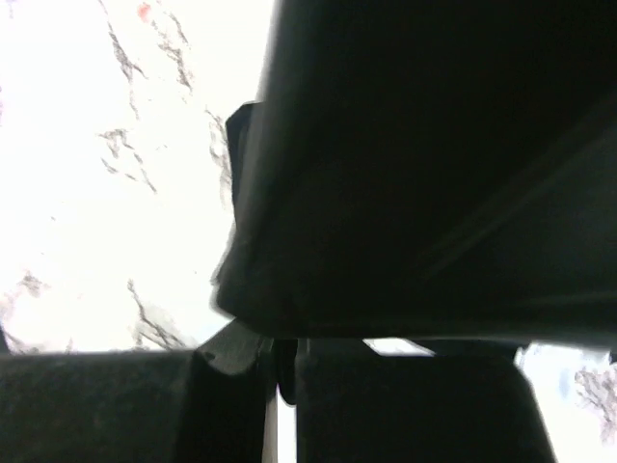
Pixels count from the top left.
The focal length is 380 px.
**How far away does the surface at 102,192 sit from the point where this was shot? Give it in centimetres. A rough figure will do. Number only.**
15

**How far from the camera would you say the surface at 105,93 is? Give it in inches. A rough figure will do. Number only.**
6

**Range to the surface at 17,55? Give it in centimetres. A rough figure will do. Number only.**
14

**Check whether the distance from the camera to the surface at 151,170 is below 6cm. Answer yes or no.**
No.

